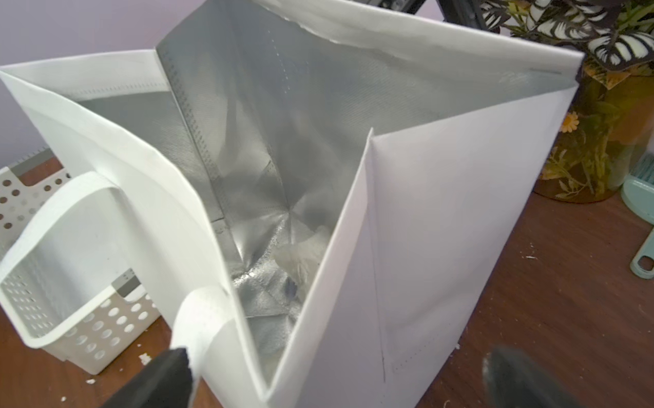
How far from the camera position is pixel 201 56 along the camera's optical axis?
0.244m

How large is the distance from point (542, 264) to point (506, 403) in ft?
1.148

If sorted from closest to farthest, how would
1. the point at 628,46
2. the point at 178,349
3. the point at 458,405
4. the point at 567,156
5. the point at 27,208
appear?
1. the point at 178,349
2. the point at 628,46
3. the point at 458,405
4. the point at 567,156
5. the point at 27,208

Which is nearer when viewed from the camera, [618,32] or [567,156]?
[618,32]

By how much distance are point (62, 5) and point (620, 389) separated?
813 mm

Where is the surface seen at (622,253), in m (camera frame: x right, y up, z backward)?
(0.320, -0.049, -0.380)

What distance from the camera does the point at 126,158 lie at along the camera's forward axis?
5.47 inches

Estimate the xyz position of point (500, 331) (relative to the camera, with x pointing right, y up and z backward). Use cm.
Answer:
(16.5, -11.2, -34.0)

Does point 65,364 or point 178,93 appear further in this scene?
point 65,364

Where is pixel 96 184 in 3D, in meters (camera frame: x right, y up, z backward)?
(-0.115, 0.009, -0.171)

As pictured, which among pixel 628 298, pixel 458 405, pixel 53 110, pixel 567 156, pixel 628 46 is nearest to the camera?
pixel 53 110

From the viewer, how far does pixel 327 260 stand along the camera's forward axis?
105 mm

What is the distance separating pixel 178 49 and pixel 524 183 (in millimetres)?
226

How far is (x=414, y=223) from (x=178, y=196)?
8.8 centimetres

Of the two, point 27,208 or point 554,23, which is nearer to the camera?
point 554,23

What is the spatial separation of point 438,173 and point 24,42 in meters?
0.677

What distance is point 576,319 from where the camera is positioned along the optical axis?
0.339 metres

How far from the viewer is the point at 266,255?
38.4 centimetres

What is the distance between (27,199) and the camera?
1.503 feet

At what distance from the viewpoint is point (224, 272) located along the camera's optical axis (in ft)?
0.362

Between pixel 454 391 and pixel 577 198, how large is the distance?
0.275 meters

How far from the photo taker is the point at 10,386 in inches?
13.79

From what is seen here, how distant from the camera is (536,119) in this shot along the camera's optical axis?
12.9 centimetres
